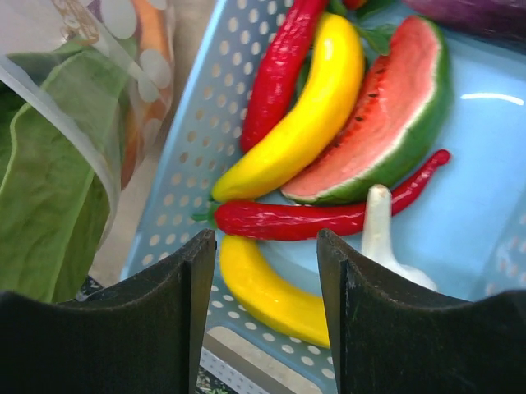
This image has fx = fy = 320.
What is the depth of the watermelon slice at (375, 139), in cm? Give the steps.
True size ~ 11.6 cm
Opposite edges: (329, 204), (445, 45)
Size in pixels = sqrt((445 - 329)**2 + (204 - 45)**2) = 197 px
Distance from the camera = focal length * true size / size in pixels = 320 * 11.6 / 197 = 18.8 cm
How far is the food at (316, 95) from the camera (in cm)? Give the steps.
True size ~ 13.1 cm
Opposite edges: (251, 198), (356, 33)
Size in pixels = sqrt((356 - 251)**2 + (198 - 33)**2) = 196 px
Distance from the camera = focal length * true size / size in pixels = 320 * 13.1 / 196 = 21.4 cm
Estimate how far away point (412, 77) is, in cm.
19.0
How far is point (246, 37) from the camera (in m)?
0.217
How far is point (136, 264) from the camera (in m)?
0.212
